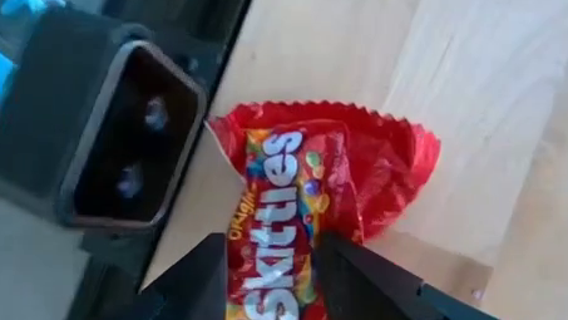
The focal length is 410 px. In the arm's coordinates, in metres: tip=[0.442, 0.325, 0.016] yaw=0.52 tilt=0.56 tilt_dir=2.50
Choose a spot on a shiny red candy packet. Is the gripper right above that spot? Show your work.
Shiny red candy packet: pixel (335, 162)
Spot straight below the gripper: (281, 247)
Gap right in the picture ≈ 0.015 m
Gap up in the picture ≈ 0.022 m
Picture right, in the arm's axes = (cos(yaw), sin(yaw)) = (cos(0.52), sin(0.52)) = (0.868, 0.497)
Picture up, in the arm's axes = (-sin(yaw), cos(yaw)) = (-0.497, 0.868)
Move = gap right · picture right + gap up · picture up = 0.015 · (0.868, 0.497) + 0.022 · (-0.497, 0.868) = (0.002, 0.027) m
New position = tip + move = (0.442, 0.325) + (0.002, 0.027) = (0.444, 0.352) m
Distance to move = √(0.002² + 0.027²) = 0.027 m
Lined up (within 0.02 m)? 0.027 ≥ 0.02, so no
